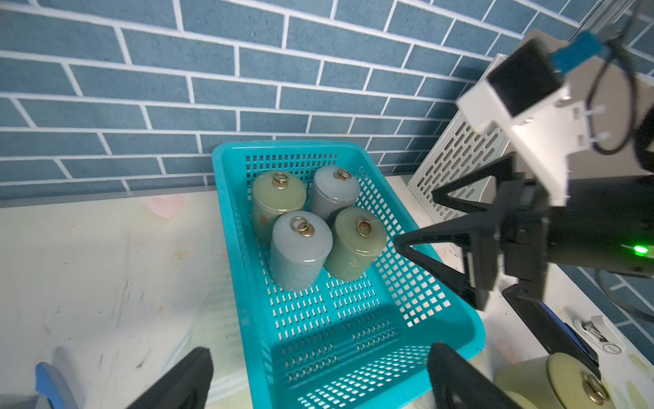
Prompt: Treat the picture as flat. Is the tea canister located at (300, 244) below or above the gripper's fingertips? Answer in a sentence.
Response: The tea canister located at (300, 244) appears above the gripper's fingertips in the picture.

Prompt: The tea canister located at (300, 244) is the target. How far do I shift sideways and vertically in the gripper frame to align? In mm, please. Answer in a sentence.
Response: The sideways and vertical offset from the gripper's axis to the tea canister located at (300, 244) is 24 mm left and 69 mm down.

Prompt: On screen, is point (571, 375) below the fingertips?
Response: Yes.

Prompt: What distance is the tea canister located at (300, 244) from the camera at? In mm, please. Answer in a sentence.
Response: The camera is separated from the tea canister located at (300, 244) by 287 mm.

